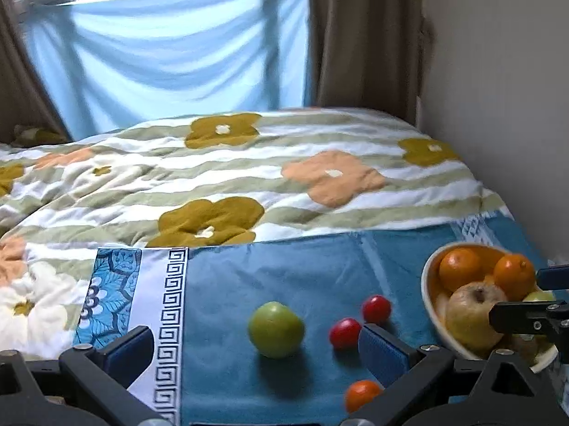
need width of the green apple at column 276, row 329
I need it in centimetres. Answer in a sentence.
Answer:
From the image, the width of the green apple at column 276, row 329 is estimated at 5.7 cm.
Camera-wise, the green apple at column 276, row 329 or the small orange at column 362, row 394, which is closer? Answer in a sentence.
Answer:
Looking at the green apple at column 276, row 329 and the small orange at column 362, row 394, what sits nearer the lens is the small orange.
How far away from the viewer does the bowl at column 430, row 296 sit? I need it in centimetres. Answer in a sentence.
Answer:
The bowl at column 430, row 296 has a depth from the camera of 35.1 cm.
